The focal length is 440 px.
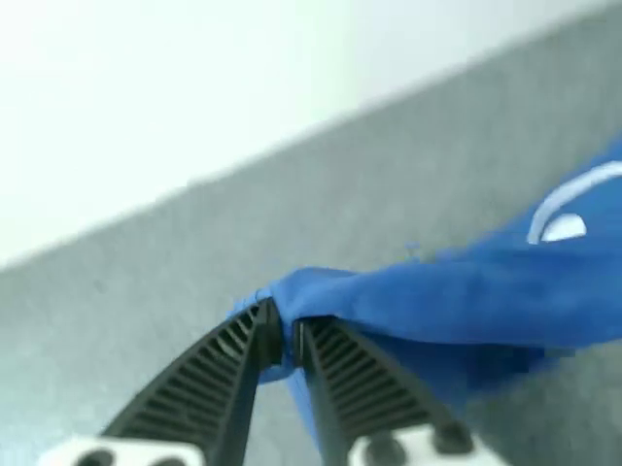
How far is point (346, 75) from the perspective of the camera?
1.645ft

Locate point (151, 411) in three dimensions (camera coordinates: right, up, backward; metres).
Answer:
(-0.031, -0.034, -0.086)

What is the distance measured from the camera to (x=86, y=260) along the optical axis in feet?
1.789

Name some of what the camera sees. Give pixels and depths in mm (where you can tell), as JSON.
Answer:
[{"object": "grey table", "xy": [147, 290], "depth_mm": 491}, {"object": "blue shirt", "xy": [466, 302]}]

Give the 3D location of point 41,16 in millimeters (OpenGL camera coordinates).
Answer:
(-241, 196, -394)

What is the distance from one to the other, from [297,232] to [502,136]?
0.234 metres

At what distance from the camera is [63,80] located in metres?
0.436

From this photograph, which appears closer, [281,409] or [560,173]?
[281,409]

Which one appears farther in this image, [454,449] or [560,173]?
[560,173]

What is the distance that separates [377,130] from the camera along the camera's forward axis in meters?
0.511

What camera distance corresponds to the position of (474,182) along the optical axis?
436 millimetres

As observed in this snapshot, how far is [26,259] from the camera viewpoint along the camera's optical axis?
0.580m

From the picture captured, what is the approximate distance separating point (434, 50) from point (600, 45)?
0.573ft

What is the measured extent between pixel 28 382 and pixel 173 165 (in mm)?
285

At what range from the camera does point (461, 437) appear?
2.97 inches

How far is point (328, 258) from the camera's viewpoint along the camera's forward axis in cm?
44.2

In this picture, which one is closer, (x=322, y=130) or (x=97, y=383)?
(x=97, y=383)

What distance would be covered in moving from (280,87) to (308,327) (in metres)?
0.419
